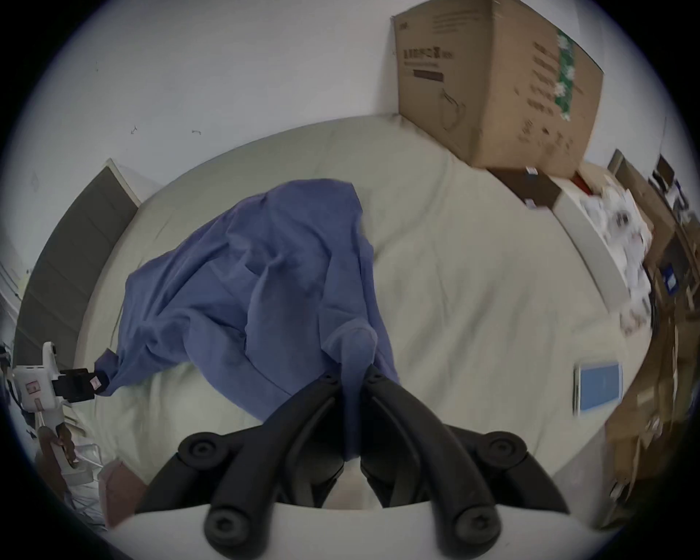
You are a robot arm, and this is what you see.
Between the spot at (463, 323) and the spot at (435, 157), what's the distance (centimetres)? Roughly 42.7 centimeters
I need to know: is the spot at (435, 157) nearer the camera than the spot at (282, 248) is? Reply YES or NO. NO
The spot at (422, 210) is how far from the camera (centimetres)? Roughly 31.8 centimeters
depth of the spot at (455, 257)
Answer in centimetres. Roughly 26.1 centimeters
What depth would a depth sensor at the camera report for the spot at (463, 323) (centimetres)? Roughly 21.2 centimeters
